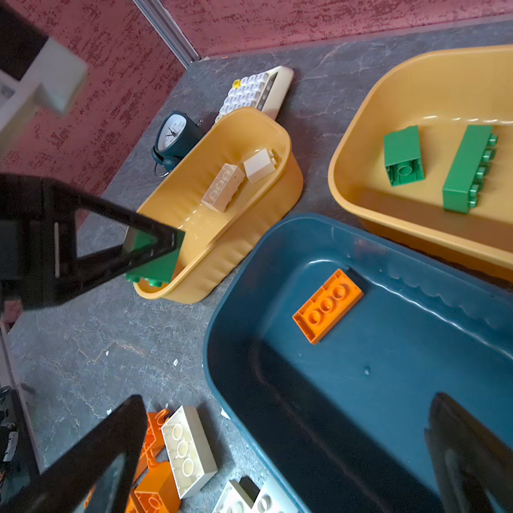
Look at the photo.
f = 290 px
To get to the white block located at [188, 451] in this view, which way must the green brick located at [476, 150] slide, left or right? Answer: Left.
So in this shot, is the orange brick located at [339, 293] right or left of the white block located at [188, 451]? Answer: Right.
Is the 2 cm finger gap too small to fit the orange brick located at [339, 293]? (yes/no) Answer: Yes.
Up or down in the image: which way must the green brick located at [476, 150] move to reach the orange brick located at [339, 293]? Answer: Down.
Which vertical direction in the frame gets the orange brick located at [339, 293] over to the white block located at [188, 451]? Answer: Down.
